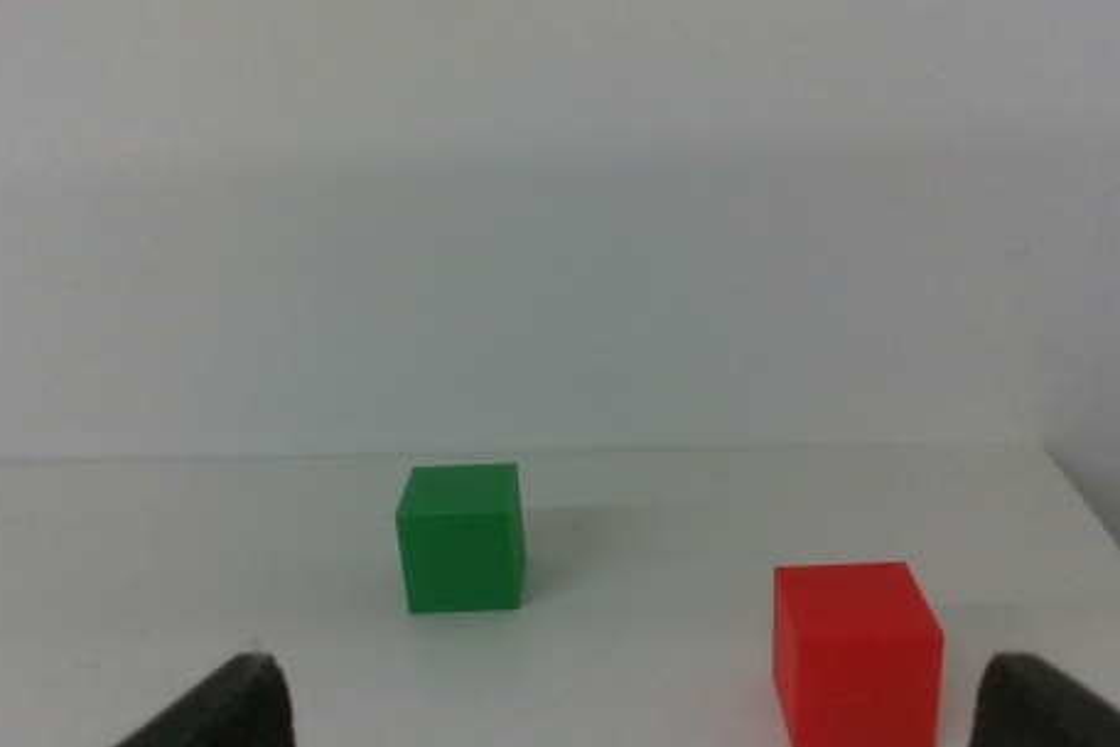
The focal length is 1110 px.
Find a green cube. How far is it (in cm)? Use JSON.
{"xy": [460, 507], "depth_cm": 48.4}
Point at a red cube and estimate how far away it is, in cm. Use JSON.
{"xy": [858, 637], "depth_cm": 37.5}
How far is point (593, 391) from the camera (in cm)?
64.3
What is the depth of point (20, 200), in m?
0.614
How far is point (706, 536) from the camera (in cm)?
54.7
